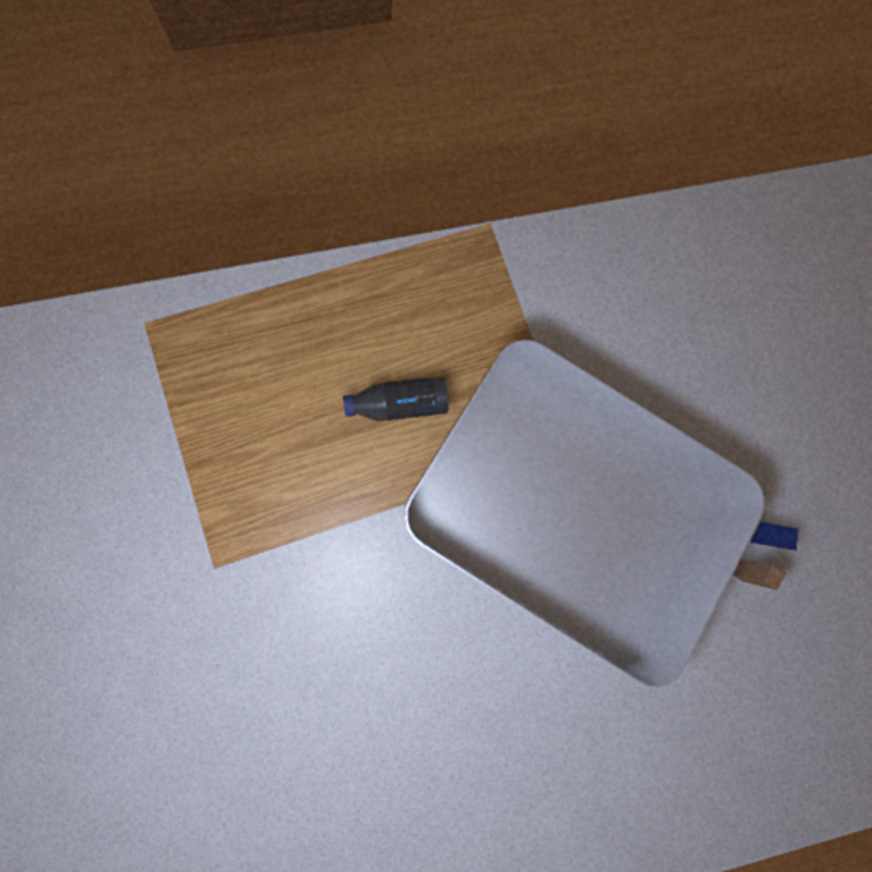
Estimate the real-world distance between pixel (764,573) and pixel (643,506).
16.7 cm

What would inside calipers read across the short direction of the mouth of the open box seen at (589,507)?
29.1 cm

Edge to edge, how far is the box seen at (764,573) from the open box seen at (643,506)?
5.8 cm

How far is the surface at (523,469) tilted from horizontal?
0 deg

